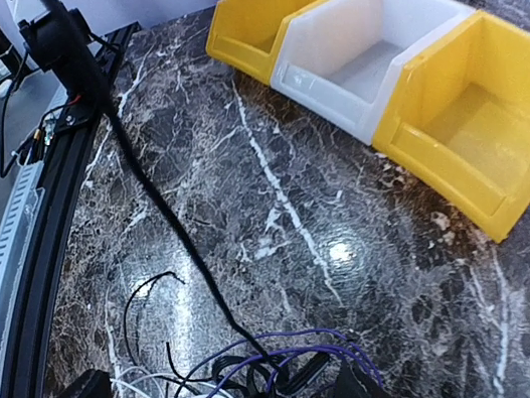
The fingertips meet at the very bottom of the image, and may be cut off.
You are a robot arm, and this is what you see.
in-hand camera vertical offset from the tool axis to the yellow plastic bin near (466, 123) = up: 5.4 centimeters
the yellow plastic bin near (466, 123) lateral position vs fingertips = right: 22.0 centimeters
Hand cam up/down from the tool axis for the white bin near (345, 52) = up
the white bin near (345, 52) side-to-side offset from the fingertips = right: 13.1 centimeters
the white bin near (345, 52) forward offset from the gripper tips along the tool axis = 30.4 centimeters
